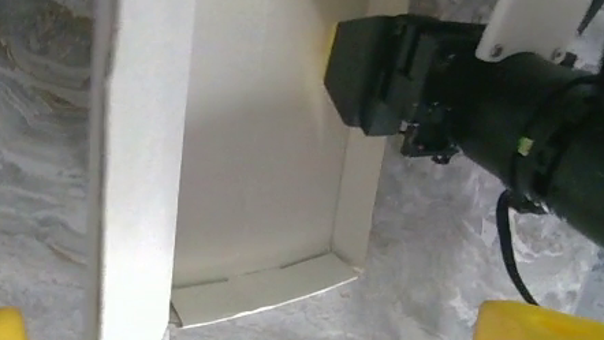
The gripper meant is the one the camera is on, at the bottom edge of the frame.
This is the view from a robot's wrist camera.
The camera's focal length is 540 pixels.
In the pointing direction, the distance still to close between the jaws and the white box at (212, 34) is 20.7 centimeters.
The lateral shift required before the jaws line up with the white box at (212, 34) is 1.8 centimeters left.
